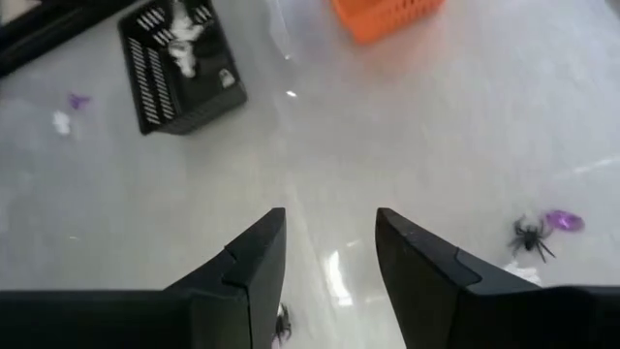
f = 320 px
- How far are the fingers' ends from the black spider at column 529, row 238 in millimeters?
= 208
